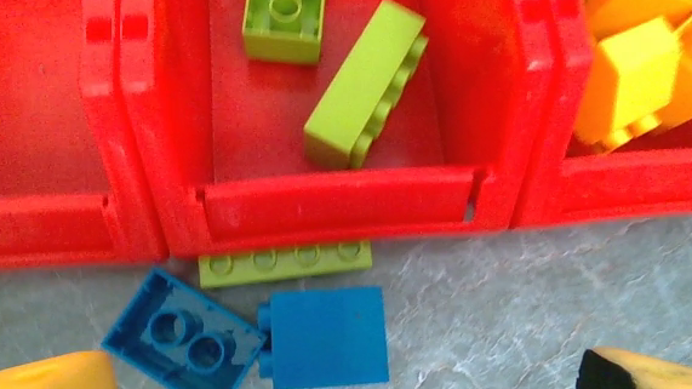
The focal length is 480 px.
<question>If I drag the lime green studded plastic brick at (362, 93) straight toward the blue lego at (172, 333), which way does it move in the image, left or right?</question>
<answer>left</answer>
<question>If the lime green studded plastic brick at (362, 93) got shoved away from the blue lego at (172, 333), would it move to the right from the camera's view?</question>
<answer>yes</answer>
<question>Rotate this image 180 degrees: would the lime green studded plastic brick at (362, 93) then appear lower than the blue lego at (172, 333)?</question>
<answer>yes</answer>
